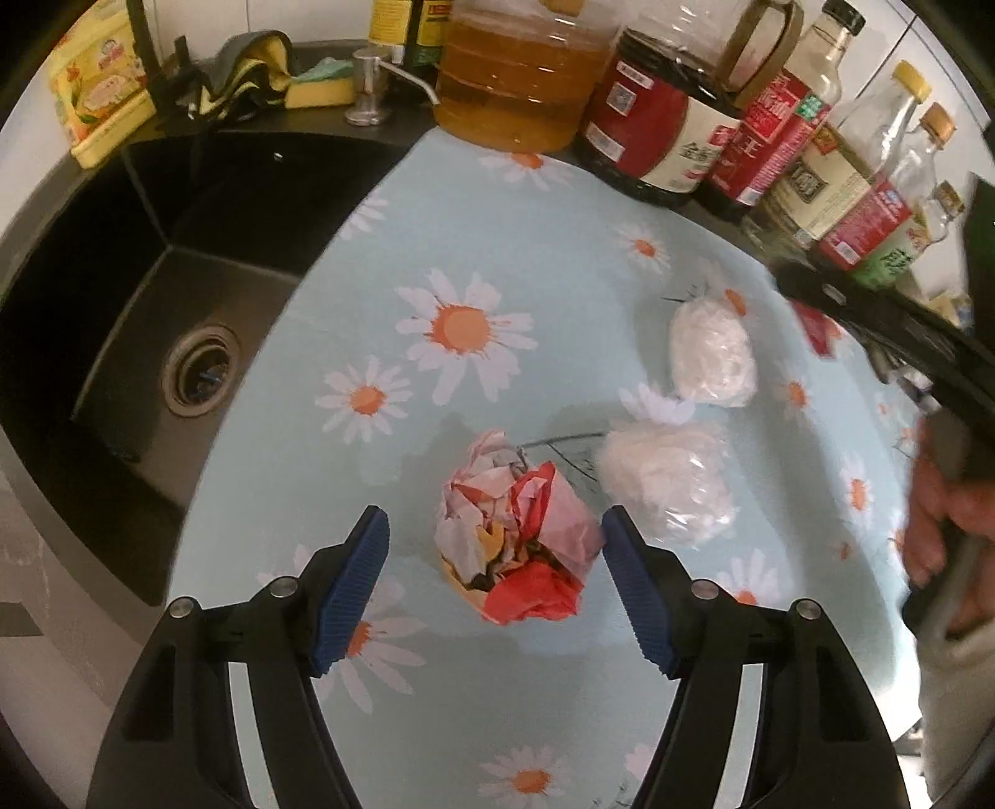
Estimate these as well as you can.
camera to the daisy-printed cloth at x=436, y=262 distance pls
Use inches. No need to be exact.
~7 in

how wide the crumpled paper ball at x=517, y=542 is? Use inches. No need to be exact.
~2 in

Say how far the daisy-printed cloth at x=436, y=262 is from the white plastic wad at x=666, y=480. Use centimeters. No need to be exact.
~14 cm

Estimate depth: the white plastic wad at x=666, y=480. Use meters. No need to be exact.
~0.12 m

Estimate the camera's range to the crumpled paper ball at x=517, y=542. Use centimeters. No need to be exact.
~10 cm

